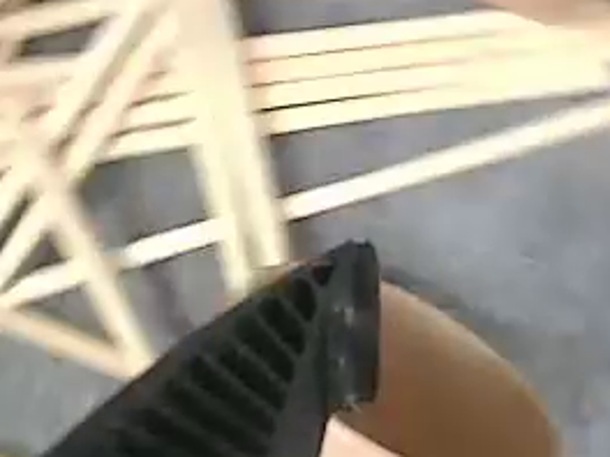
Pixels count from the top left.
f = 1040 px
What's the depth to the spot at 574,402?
Approximately 0.275m
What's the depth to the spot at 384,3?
Approximately 0.241m
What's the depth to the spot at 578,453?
Approximately 0.280m
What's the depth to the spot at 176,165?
Approximately 0.249m
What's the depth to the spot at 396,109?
Approximately 0.244m
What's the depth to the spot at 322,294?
Approximately 0.122m
